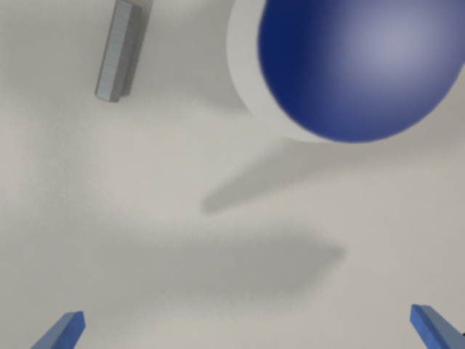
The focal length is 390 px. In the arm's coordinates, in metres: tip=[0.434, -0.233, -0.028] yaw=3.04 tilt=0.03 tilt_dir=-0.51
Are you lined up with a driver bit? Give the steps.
Driver bit: at (118, 50)
Where the gripper would land: (246, 246)
Error right in the image ≈ -0.045 m
Error up in the image ≈ 0.084 m
Image right, in the arm's axes = (cos(yaw), sin(yaw)) = (cos(3.04), sin(3.04)) = (-0.995, 0.101)
Image up, in the arm's axes = (-sin(yaw), cos(yaw)) = (-0.101, -0.995)
Move = error right * image right + error up * image up = -0.045 * (-0.995, 0.101) + 0.084 * (-0.101, -0.995) = (0.036, -0.088) m
New position = tip + move = (0.434, -0.233) + (0.036, -0.088) = (0.470, -0.321) m
Length of the move = sqrt(0.036^2 + (-0.088)^2) = 0.095 m
Lined up (within 0.02 m)? 0.095 >= 0.02, so no
